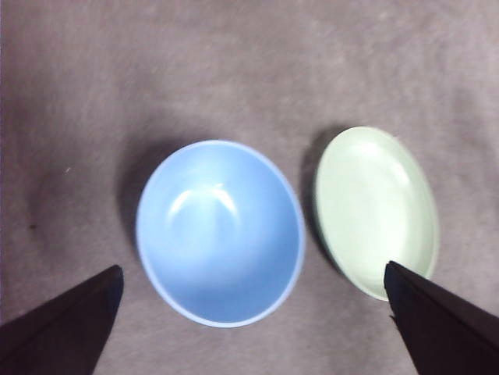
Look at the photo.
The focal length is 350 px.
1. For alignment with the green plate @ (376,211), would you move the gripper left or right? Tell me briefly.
The green plate @ (376,211) is positioned to the gripper's right.
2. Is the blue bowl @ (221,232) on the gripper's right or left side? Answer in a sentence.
Aligning the TCP with the blue bowl @ (221,232) requires a shift to the left.
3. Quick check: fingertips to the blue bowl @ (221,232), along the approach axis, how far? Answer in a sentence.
For the fingertips to be even with the blue bowl @ (221,232), the arm must advance 17.3cm.
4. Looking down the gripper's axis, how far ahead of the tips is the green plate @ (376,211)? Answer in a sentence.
In the gripper's forward direction, the gap from the tips to the green plate @ (376,211) measures 28.8cm.
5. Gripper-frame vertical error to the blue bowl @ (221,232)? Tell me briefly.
Go 7.5cm down.
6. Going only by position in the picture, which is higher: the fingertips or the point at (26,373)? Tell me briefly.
In the picture, the fingertips appear higher than the point at (26,373).
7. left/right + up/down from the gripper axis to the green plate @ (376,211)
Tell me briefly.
It's 14.5cm right and 10.6cm down in the gripper's frame.
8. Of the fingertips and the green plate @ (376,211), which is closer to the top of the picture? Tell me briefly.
The green plate @ (376,211) is nearer the top of the picture than the fingertips.
